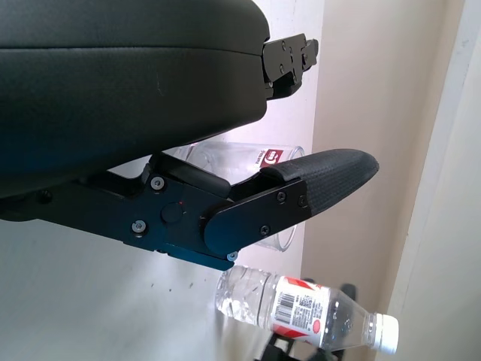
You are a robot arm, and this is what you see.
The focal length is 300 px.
What is the longest dimension of the bottle at <300, 307>?
A) 60.5cm B) 33.3cm C) 18.3cm D) 109.9cm
C
How about the bottle at <300, 307>, does it exceed 10cm across?
A) No B) Yes
A
Estimate the camera's range to the bottle at <300, 307>.
A) 28.9cm B) 206.4cm C) 107.2cm D) 55.7cm
A
